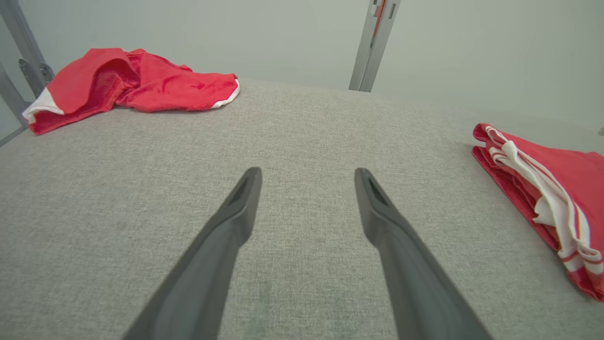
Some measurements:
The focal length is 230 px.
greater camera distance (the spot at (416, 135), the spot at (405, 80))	spot at (405, 80)
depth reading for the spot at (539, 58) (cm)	67
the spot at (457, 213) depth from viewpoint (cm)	22
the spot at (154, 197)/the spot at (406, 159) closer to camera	spot at (154, 197)
